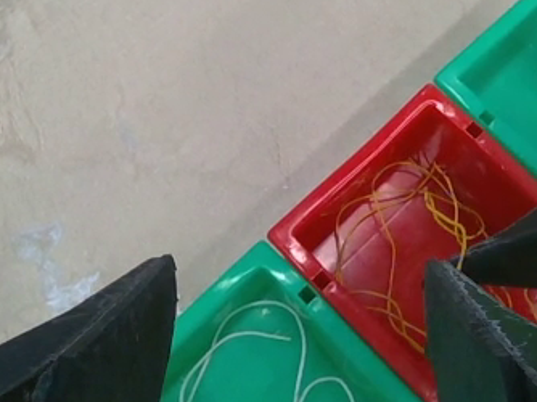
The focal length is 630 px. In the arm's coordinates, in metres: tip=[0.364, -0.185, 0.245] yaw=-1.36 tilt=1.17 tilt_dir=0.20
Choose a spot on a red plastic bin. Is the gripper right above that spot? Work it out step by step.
Red plastic bin: pixel (430, 132)
Spot straight below the gripper: (293, 337)
Offset right in the image: about 0.074 m
Offset up in the image: about 0.109 m
Image right, in the arm's axes = (cos(yaw), sin(yaw)) = (cos(-1.36), sin(-1.36)) = (0.209, -0.978)
Image up, in the arm's axes = (-sin(yaw), cos(yaw)) = (0.978, 0.209)
Move = offset right * image right + offset up * image up = 0.074 * (0.209, -0.978) + 0.109 * (0.978, 0.209) = (0.122, -0.050) m
New position = tip + move = (0.364, -0.185) + (0.122, -0.050) = (0.486, -0.235) m
Length of the move = sqrt(0.122^2 + (-0.050)^2) = 0.132 m
Lined up (within 0.02 m)? 0.132 >= 0.02, so no
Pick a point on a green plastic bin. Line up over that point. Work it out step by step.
Green plastic bin: pixel (531, 77)
Spot straight below the gripper: (293, 337)
Offset right in the image: about 0.156 m
Offset up in the image: about 0.170 m
Image right, in the arm's axes = (cos(yaw), sin(yaw)) = (cos(-1.36), sin(-1.36)) = (0.209, -0.978)
Image up, in the arm's axes = (-sin(yaw), cos(yaw)) = (0.978, 0.209)
Move = offset right * image right + offset up * image up = 0.156 * (0.209, -0.978) + 0.170 * (0.978, 0.209) = (0.199, -0.117) m
New position = tip + move = (0.364, -0.185) + (0.199, -0.117) = (0.563, -0.302) m
Length of the move = sqrt(0.199^2 + (-0.117)^2) = 0.231 m
Lined up before moving (within 0.02 m)? 0.231 >= 0.02, so no
